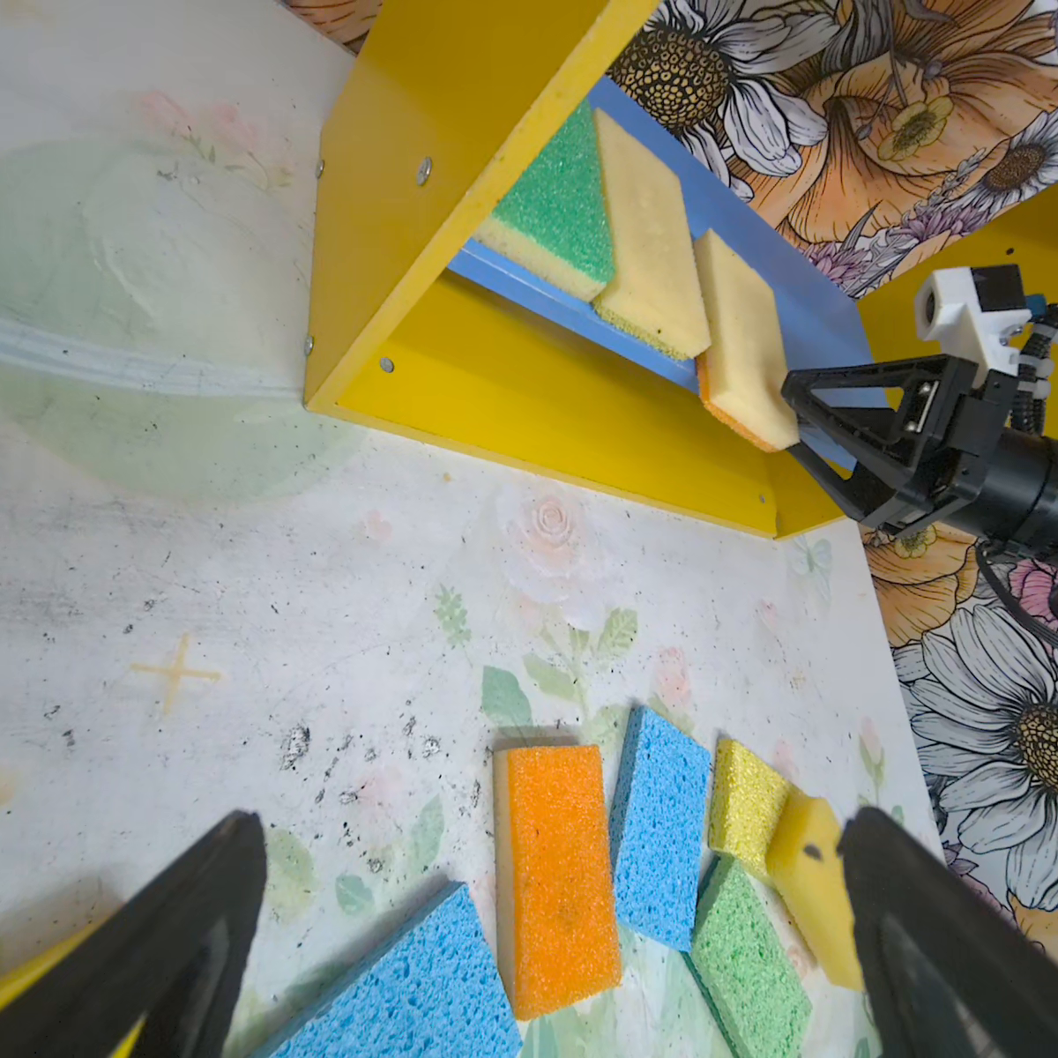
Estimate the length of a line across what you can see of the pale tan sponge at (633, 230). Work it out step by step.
Real size ≈ 12.1 cm
Endpoints: (611, 118), (658, 349)
Apparent size = √((658 - 611)² + (349 - 118)²) = 236 px
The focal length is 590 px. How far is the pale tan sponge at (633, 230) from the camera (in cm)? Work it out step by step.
Depth = focal length × real size / apparent size = 590 × 12.1 / 236 = 30.2 cm
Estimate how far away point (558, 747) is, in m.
0.37
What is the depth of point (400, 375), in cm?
36.5
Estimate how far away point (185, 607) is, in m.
0.26
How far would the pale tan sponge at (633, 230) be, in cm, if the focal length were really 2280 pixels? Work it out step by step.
Depth = focal length × real size / apparent size = 2280 × 12.1 / 236 = 116.9 cm
